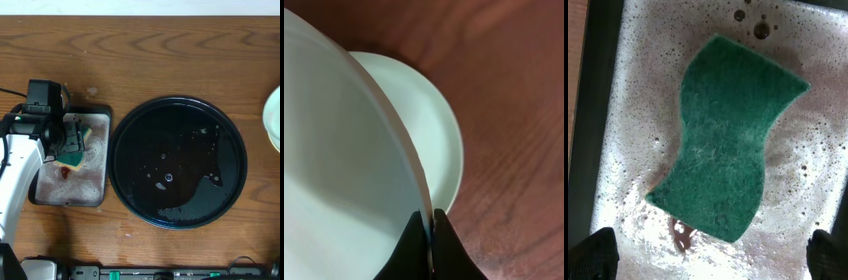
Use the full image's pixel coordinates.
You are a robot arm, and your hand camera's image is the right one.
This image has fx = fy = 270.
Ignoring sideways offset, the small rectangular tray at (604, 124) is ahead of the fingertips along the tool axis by 10.1 centimeters.
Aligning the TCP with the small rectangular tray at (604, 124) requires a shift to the left.
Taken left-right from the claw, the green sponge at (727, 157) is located 1.0 centimeters to the right.
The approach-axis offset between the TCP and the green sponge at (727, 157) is 7.5 centimeters.
